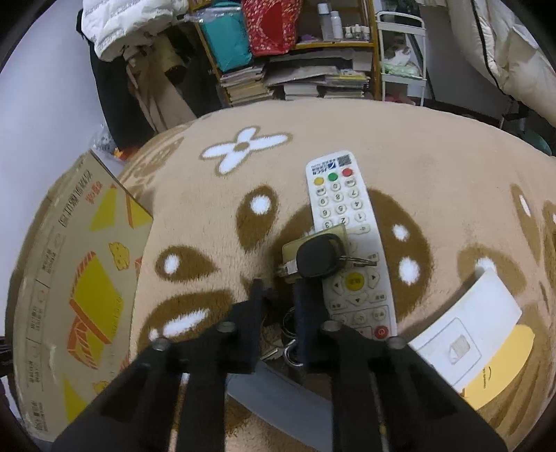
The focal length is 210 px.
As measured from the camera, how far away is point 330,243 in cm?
12.5

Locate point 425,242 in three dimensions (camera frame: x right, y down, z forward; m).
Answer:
(0.109, 0.009, 0.130)

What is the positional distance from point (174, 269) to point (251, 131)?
0.196 metres

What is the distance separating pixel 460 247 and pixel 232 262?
0.179m

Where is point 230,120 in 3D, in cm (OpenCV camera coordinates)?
(-7.4, -17.3, 30.3)

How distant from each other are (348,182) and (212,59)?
0.911 metres

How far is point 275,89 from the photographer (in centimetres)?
80.3

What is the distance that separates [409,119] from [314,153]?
0.151 meters

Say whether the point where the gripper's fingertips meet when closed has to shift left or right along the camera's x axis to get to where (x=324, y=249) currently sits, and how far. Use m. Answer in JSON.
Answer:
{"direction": "right", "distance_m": 0.027}

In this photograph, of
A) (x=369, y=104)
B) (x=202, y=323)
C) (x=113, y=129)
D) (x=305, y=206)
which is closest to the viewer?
(x=202, y=323)

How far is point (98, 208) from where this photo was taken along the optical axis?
0.446 feet

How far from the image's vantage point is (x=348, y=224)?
0.137 metres

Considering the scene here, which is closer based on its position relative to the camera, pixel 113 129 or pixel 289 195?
pixel 289 195

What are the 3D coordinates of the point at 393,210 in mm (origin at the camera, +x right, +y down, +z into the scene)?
(91, -15, 150)

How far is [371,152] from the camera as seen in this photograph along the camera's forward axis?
0.189 m

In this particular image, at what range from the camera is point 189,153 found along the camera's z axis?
26.9cm

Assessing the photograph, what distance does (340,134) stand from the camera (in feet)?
0.704

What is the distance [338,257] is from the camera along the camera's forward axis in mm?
121

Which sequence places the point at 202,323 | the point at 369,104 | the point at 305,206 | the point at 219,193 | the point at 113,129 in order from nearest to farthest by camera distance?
1. the point at 202,323
2. the point at 305,206
3. the point at 219,193
4. the point at 369,104
5. the point at 113,129

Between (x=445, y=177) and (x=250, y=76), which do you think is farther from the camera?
(x=250, y=76)

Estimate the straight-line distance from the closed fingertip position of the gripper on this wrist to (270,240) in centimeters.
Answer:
4.3

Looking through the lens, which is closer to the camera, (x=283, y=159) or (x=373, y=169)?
(x=373, y=169)

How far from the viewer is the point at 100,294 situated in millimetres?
123

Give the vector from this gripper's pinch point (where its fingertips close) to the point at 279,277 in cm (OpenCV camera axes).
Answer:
(0.0, -0.4, 1.5)

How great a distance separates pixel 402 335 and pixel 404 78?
0.913 meters

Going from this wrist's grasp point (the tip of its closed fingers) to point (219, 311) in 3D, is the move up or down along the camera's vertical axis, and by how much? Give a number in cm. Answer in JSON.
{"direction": "down", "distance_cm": 2.1}
